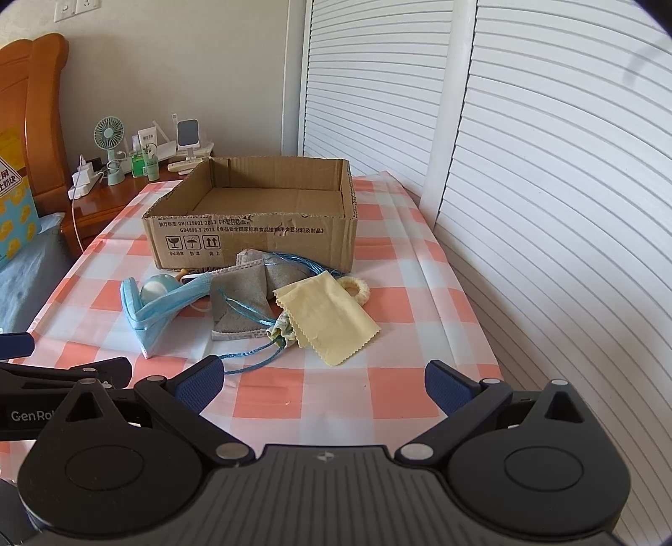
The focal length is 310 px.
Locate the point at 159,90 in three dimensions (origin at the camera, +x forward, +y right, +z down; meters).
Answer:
(0.785, -0.563, -0.658)

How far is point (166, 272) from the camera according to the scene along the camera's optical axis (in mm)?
361

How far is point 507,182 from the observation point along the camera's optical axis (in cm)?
36.8

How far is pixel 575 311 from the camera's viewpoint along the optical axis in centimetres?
30.8

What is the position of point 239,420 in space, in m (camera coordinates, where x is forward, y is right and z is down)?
(0.222, -0.069, 0.104)

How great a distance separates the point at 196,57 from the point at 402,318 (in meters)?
1.052

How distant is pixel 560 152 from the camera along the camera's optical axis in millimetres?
275

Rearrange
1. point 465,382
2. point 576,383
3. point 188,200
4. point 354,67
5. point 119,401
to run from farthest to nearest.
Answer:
1. point 354,67
2. point 188,200
3. point 576,383
4. point 465,382
5. point 119,401

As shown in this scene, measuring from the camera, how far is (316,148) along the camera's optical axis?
3.241 feet

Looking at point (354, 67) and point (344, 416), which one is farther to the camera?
point (354, 67)

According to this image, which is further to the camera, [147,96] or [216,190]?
[147,96]

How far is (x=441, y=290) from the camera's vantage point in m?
0.355

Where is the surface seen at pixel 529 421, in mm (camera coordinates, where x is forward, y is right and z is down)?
(65, 53, 36)

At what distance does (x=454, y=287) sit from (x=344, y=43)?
744mm

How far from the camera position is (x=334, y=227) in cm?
32.8

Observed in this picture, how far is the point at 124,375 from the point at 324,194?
0.451 m

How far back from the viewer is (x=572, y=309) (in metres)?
0.312

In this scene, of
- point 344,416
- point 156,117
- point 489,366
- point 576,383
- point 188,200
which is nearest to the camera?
point 344,416

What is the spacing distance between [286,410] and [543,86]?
0.460 m

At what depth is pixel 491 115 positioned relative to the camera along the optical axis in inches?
13.89

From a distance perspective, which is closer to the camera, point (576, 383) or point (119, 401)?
point (119, 401)

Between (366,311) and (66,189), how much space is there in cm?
92.7

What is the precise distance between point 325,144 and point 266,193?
0.508m
